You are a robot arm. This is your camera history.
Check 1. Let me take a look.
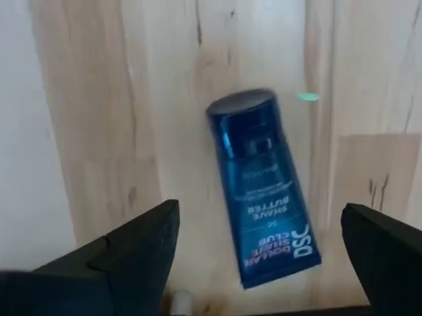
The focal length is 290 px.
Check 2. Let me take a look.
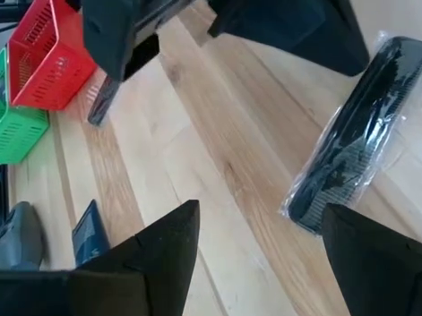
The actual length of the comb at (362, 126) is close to 0.128 m.
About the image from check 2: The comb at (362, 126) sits 0.173 m from the camera.
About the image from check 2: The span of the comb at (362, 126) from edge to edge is 0.034 m.
